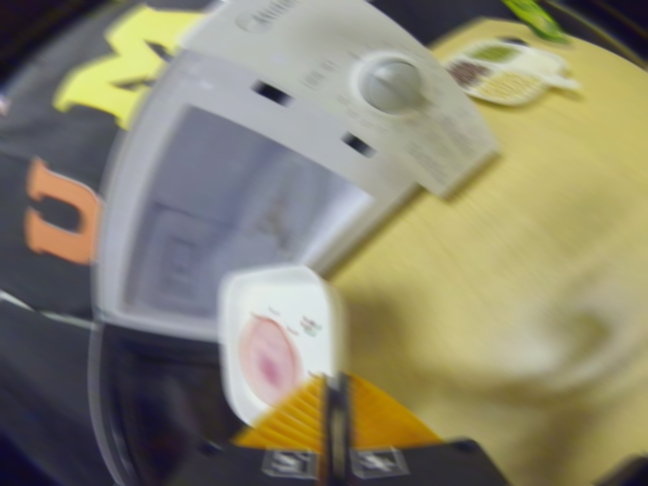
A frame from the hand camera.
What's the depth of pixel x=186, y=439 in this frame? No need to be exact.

Somewhere near 207 mm.

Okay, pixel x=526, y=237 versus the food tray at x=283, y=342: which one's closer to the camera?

It's pixel x=526, y=237.

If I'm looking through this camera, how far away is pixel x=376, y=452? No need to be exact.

The depth is 56 mm.

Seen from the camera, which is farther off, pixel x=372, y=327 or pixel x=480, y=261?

My answer is pixel x=372, y=327.

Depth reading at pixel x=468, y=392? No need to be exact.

Approximately 129 mm.

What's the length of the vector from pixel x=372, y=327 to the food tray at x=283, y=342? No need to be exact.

Best guess: 79 mm.

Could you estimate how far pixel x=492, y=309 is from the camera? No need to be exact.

Estimated at 145 mm.

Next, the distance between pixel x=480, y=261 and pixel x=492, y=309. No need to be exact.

It comes to 40 mm.

